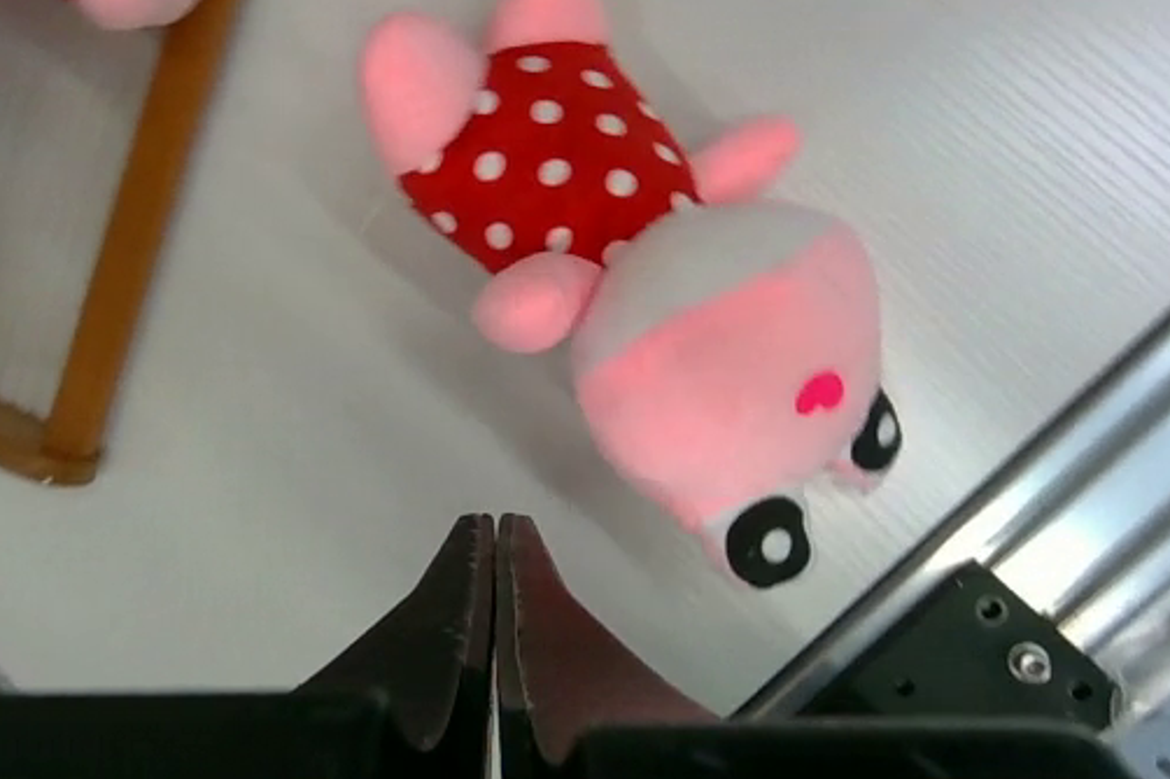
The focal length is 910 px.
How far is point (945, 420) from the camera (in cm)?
31.7
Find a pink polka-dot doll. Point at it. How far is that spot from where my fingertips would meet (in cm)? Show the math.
Where the fingertips would meet: pixel (495, 541), depth ≈ 14.9 cm
Pink polka-dot doll: pixel (719, 316), depth ≈ 24.1 cm
Forward = object depth - fingertip depth = 24.1 - 14.9 = 9.2 cm
Right of the fingertips ≈ 6.0 cm
Down from the fingertips ≈ -4.8 cm
Distance = √(forward² + right² + down²) = √(9.2² + 6.0² + (-4.8)²) = 12.0 cm
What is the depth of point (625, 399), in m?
0.249
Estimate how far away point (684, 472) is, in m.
0.251
